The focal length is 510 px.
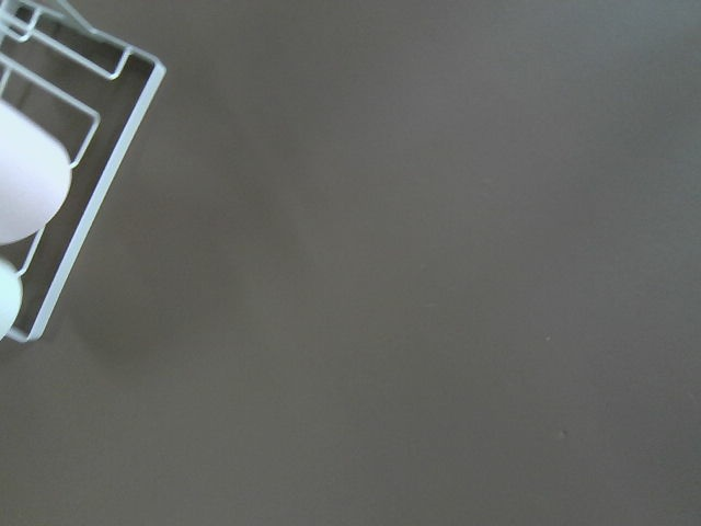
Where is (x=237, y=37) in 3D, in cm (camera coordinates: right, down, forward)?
(-8.0, -16.0, 35.7)

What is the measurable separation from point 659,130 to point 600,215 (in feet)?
0.25

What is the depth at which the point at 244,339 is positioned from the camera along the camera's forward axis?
34.9 cm

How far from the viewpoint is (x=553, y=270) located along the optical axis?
0.35 metres

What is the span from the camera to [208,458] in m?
0.35

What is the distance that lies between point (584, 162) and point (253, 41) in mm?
245

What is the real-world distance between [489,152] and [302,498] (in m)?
0.27

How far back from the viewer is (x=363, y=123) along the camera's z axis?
1.155ft

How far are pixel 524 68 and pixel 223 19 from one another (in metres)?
0.21

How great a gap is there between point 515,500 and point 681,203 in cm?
23.2

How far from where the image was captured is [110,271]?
0.36 meters

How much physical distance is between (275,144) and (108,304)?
0.16 m

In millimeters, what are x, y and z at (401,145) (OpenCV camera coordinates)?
(35, -83, 351)

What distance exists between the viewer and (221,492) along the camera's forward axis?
0.34 meters

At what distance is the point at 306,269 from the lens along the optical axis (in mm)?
348

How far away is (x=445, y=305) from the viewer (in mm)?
345

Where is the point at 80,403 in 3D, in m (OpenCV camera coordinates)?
(-0.186, 0.095, 0.351)

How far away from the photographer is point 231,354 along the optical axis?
34.9 cm
